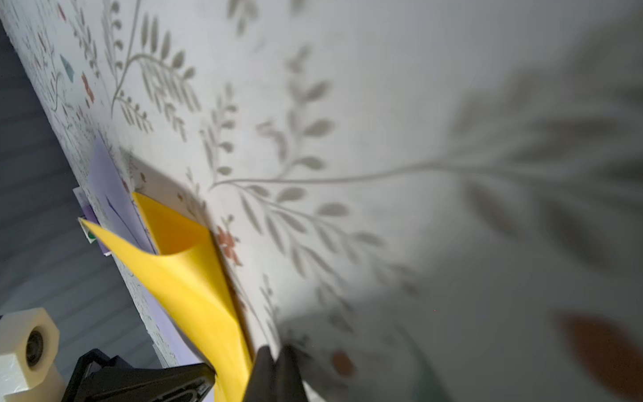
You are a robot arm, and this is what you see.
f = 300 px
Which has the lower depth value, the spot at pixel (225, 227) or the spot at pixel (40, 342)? The spot at pixel (225, 227).
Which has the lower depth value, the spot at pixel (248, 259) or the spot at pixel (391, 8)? The spot at pixel (391, 8).
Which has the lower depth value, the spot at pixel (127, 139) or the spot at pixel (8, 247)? The spot at pixel (127, 139).
